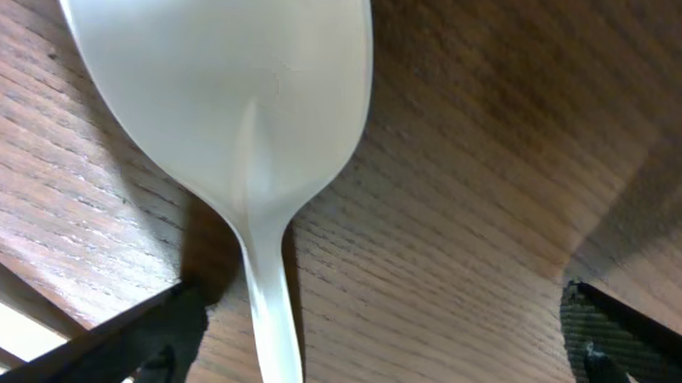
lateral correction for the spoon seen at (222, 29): left
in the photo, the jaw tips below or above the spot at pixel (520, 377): above
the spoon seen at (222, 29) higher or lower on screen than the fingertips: higher
